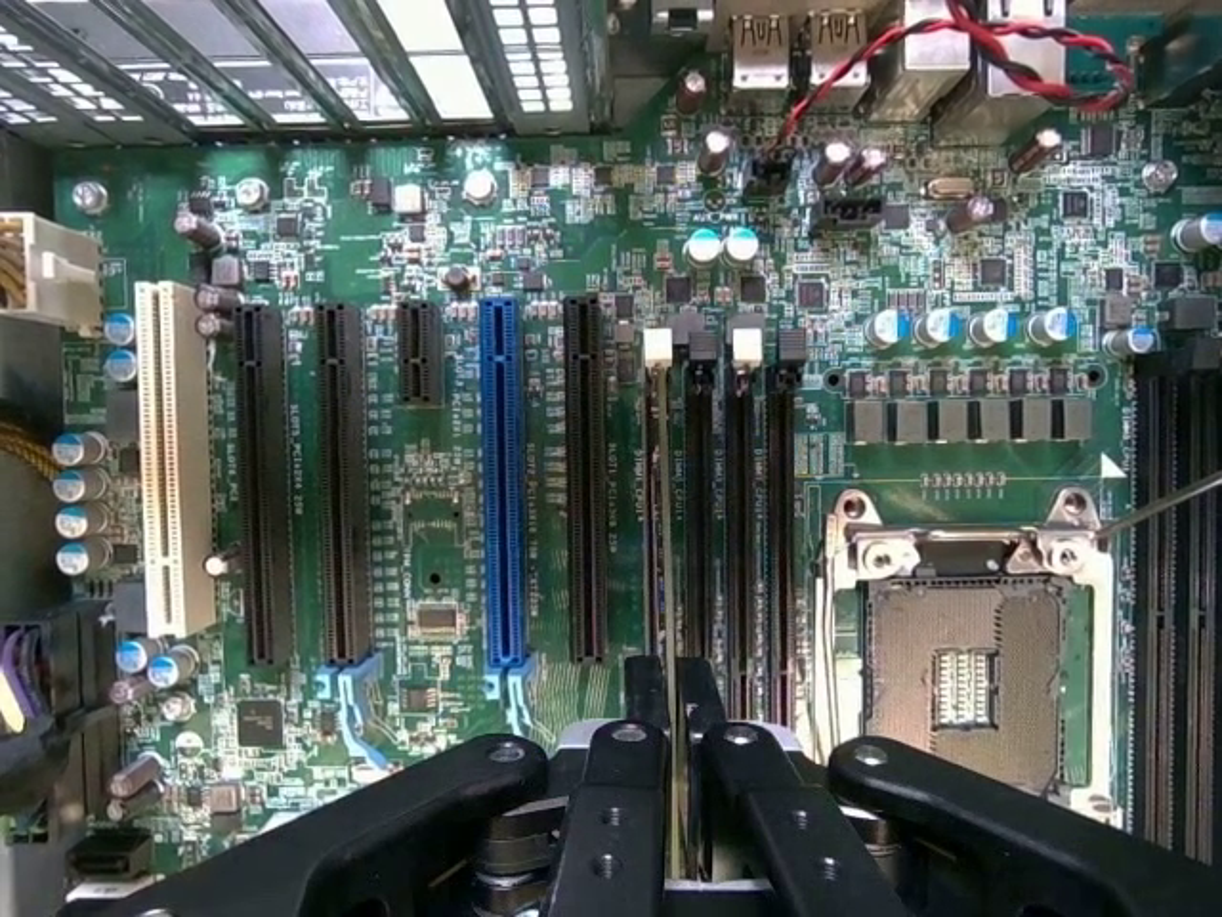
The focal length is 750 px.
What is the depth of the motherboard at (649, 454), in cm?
18.9
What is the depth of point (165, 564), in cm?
18.0
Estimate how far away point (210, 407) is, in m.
0.192
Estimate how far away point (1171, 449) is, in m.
0.187
